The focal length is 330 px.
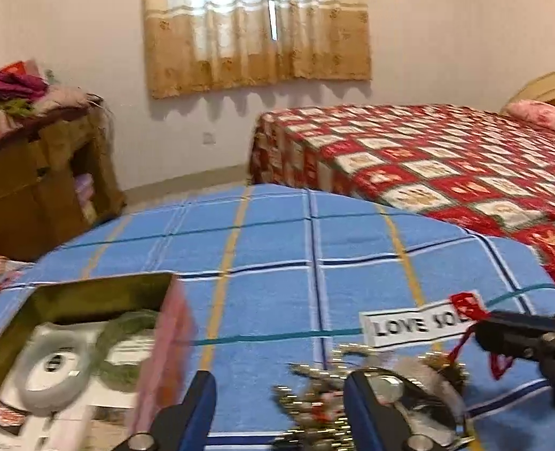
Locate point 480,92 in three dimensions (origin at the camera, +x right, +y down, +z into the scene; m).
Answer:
(1.701, -1.245, 2.285)

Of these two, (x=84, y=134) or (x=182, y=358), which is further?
(x=84, y=134)

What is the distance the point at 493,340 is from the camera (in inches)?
5.33

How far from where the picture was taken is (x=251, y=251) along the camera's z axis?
30.9 centimetres

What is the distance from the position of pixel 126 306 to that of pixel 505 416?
27.5 cm

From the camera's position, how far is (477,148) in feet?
2.452

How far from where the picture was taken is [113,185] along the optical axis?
1.955m

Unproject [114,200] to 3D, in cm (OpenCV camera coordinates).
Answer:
(-104.2, -20.0, 193.7)

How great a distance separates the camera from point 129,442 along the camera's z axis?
0.207ft

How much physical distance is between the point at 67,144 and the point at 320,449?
140.9 centimetres

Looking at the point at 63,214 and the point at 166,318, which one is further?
the point at 63,214

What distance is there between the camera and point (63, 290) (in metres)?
0.227

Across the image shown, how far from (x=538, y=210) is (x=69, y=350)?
0.591m

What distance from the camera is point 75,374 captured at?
0.578ft

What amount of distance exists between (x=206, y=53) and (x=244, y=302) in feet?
6.742

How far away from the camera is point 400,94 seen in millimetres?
2330

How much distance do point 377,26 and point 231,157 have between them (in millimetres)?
1483

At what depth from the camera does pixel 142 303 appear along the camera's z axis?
0.759 feet

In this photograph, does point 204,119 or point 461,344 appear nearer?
point 461,344

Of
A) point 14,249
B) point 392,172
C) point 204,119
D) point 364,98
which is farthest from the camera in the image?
point 364,98

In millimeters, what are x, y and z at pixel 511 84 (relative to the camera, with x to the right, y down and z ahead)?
(1711, -1181, 1852)

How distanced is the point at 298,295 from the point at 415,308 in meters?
0.092

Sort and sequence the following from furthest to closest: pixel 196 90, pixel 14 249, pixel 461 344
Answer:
pixel 196 90 > pixel 14 249 > pixel 461 344
